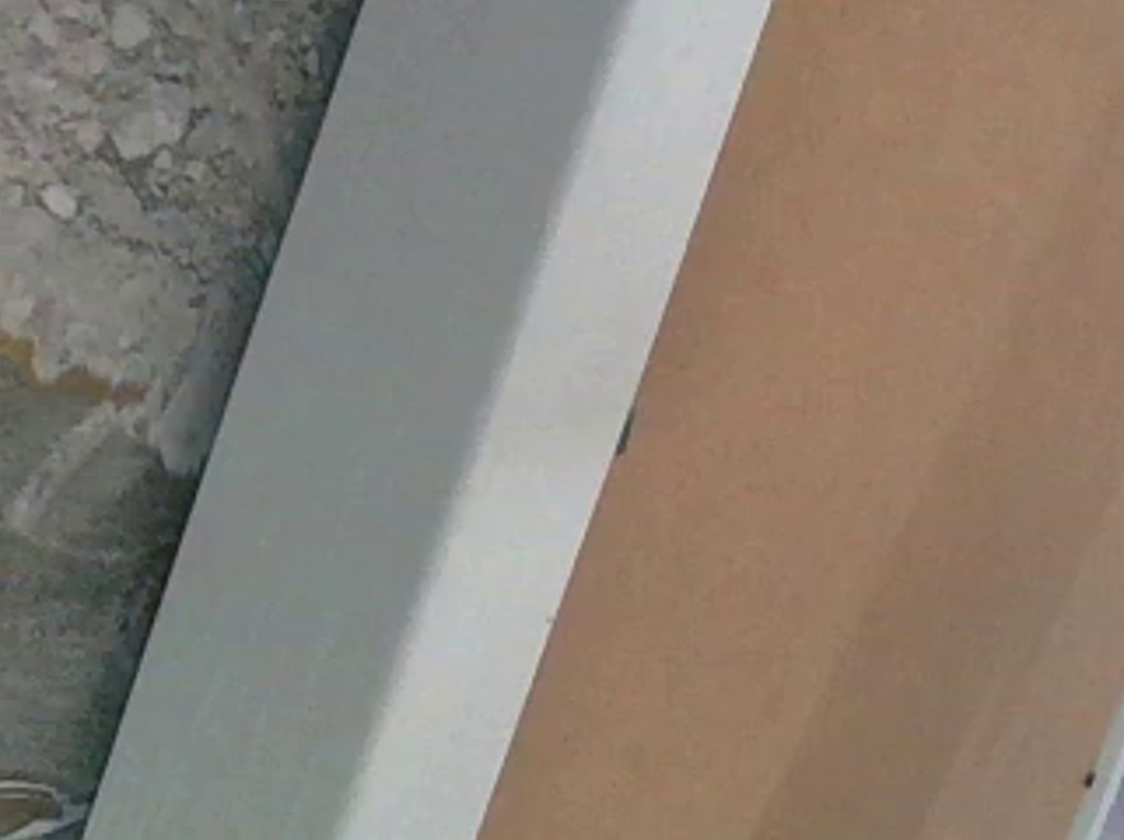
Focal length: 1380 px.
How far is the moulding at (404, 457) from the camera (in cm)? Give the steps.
Actual size ≈ 2.9 cm
Edge pixels: (231, 396), (588, 522)
Size in the image = √((588 - 231)² + (522 - 396)²) = 379 px
Distance = focal length × actual size / size in the image = 1380 × 2.9 / 379 = 10.6 cm
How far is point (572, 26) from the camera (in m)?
0.094
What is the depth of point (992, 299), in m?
0.189
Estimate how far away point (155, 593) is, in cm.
11.8
